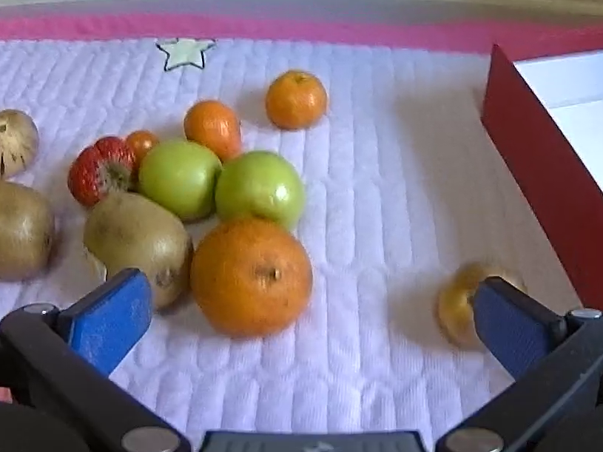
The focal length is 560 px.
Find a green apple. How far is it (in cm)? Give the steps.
Pixel: (257, 183)
Endpoints: (218, 182), (304, 194)
Apparent size = sqrt((304 - 218)^2 + (194 - 182)^2) = 87 px
True size ≈ 4.7 cm
Distance from the camera = focal length * true size / apparent size = 560 * 4.7 / 87 = 30.3 cm
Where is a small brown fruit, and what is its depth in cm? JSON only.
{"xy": [7, 139], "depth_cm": 31.2}
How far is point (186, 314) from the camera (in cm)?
26.8
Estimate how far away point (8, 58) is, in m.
0.411
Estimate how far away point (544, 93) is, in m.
0.376
